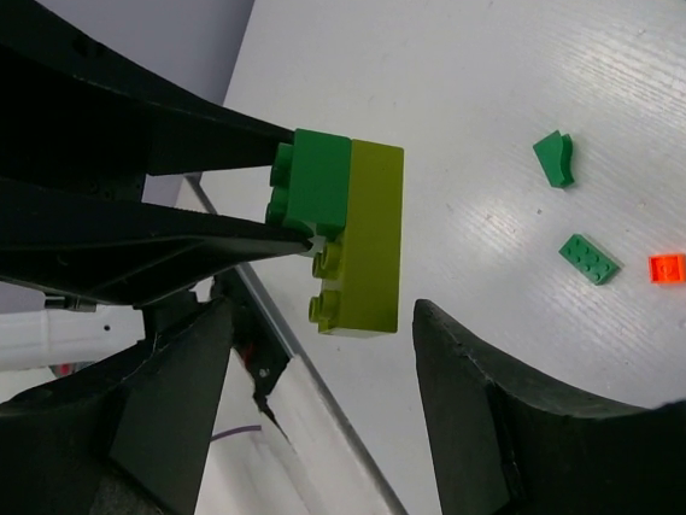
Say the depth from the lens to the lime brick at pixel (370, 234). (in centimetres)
Its depth is about 15.3 centimetres.
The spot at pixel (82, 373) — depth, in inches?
Roughly 3.4 inches.
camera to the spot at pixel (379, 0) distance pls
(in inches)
Around 17.5 inches.
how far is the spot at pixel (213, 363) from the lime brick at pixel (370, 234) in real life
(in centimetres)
Around 6.2 centimetres, point to point.
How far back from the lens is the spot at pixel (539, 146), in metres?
It's 0.311 metres away.
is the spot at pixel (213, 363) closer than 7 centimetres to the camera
no
